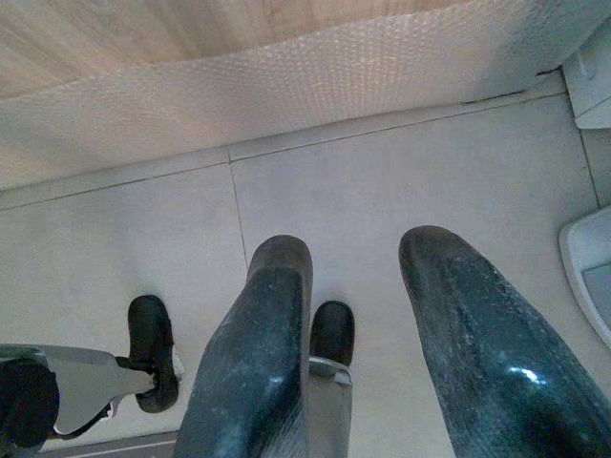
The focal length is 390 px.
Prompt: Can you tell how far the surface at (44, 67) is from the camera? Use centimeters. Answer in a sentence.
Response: The surface at (44, 67) lies at roughly 38.0 centimeters from the camera.

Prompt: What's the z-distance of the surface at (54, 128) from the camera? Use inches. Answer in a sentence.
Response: The distance between the lens and the surface at (54, 128) is 19.6 inches.

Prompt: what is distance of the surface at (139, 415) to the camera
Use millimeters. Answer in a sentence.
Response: The estimated depth of the surface at (139, 415) from the camera is 669 millimeters.

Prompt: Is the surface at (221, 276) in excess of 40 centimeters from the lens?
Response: Yes

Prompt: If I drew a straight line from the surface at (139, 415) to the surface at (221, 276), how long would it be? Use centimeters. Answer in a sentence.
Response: Measured point to point, the surface at (139, 415) and the surface at (221, 276) are 29.1 centimeters apart.

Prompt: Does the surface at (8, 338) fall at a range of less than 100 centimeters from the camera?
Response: Yes

